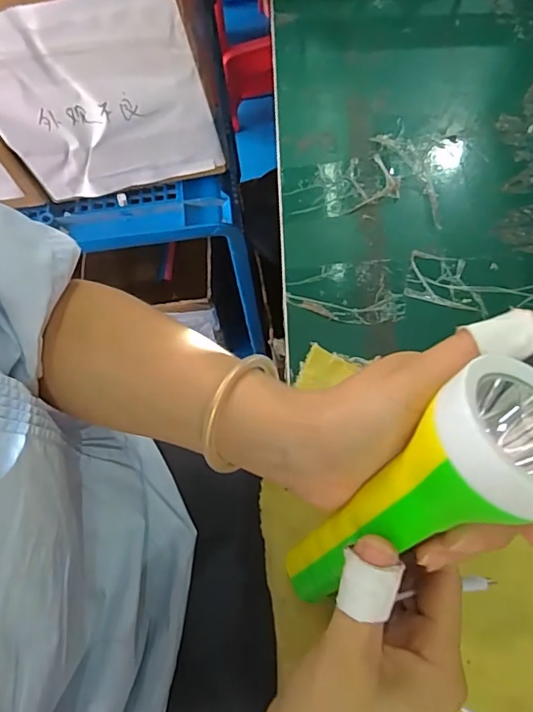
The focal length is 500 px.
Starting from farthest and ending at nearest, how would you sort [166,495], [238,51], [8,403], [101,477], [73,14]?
[238,51], [73,14], [166,495], [101,477], [8,403]

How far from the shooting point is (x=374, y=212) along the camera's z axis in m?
0.366

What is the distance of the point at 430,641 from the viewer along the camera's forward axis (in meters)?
0.191

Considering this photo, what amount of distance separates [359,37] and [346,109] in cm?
7.9

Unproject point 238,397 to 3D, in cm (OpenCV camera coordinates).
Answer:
(-1.3, 2.0, 22.7)

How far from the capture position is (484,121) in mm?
385

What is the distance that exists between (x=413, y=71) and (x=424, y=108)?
3.9 cm

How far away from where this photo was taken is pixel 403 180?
0.375 meters

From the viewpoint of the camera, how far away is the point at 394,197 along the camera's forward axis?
1.210ft

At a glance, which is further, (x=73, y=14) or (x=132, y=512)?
(x=73, y=14)

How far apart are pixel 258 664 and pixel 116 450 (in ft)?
0.629

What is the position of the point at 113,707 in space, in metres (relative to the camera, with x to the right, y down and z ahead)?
(-0.102, 0.235, 0.324)

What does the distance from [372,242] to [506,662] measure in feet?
0.888

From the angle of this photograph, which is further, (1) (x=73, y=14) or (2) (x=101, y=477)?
(1) (x=73, y=14)

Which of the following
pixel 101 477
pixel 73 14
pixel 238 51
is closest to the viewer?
pixel 101 477

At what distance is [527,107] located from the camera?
38.6 centimetres

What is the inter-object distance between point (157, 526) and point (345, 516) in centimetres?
22.9

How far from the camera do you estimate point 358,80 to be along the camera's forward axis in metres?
0.418

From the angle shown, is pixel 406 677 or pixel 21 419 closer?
pixel 406 677

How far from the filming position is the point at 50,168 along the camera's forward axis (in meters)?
0.578

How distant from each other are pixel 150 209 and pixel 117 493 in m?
0.382

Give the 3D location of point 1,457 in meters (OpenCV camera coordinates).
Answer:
(-0.124, 0.048, 0.235)

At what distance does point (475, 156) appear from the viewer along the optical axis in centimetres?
37.5
